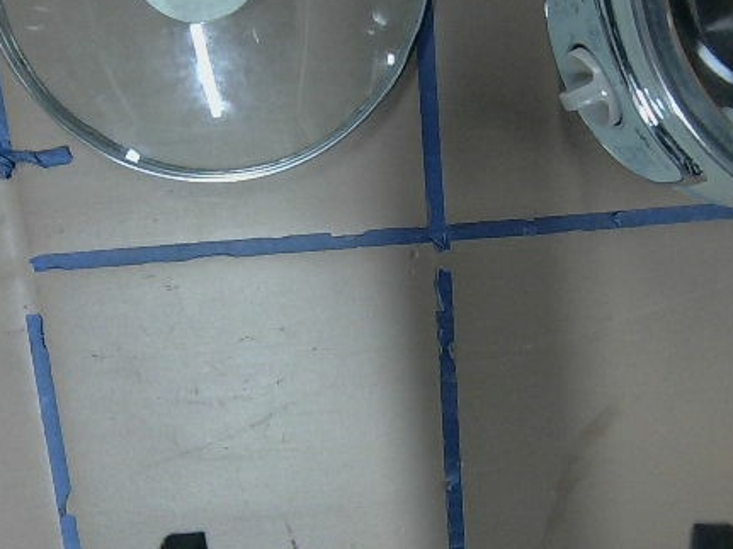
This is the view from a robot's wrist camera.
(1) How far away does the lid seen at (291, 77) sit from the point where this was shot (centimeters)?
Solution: The camera is 43.6 centimeters from the lid seen at (291, 77).
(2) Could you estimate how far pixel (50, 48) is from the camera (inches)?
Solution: It's about 16.9 inches away.
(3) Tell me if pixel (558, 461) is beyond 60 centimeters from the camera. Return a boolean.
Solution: False
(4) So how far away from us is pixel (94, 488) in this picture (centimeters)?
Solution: Looks like 49.1 centimeters.
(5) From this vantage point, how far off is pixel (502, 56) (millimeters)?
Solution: I'd estimate 434 millimeters.
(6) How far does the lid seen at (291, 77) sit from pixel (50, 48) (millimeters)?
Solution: Around 132 millimeters, point to point.
